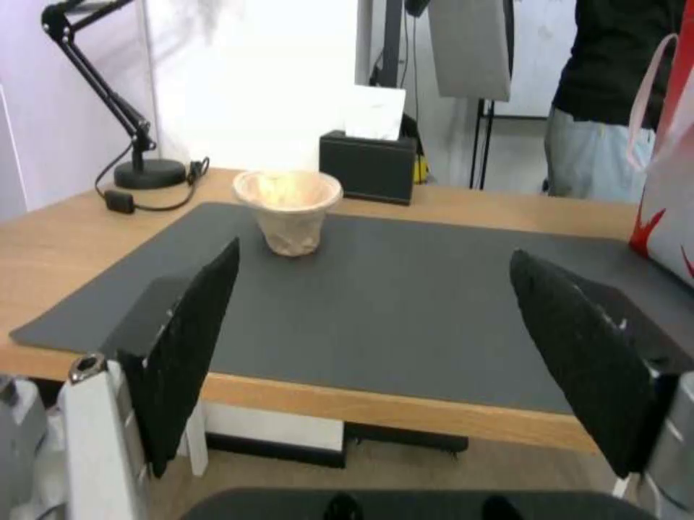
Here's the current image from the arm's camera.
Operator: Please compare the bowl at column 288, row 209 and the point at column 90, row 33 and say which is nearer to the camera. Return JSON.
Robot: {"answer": "bowl at column 288, row 209"}
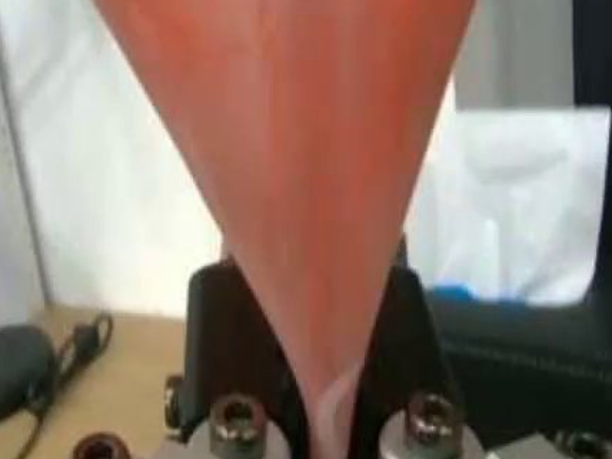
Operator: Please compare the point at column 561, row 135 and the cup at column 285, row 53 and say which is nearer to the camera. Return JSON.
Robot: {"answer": "cup at column 285, row 53"}
